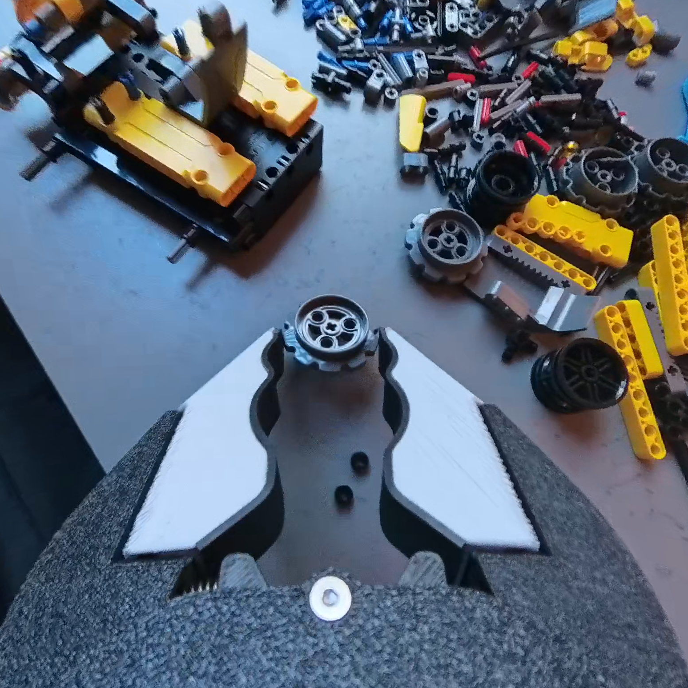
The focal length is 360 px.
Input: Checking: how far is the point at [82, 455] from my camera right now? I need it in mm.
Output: 216 mm
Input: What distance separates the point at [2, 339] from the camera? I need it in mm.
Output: 234 mm
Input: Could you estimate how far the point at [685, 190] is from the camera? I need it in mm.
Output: 201 mm
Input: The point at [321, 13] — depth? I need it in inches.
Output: 9.0 in
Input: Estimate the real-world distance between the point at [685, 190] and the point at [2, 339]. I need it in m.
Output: 0.418 m
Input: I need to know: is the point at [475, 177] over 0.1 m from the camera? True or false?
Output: True
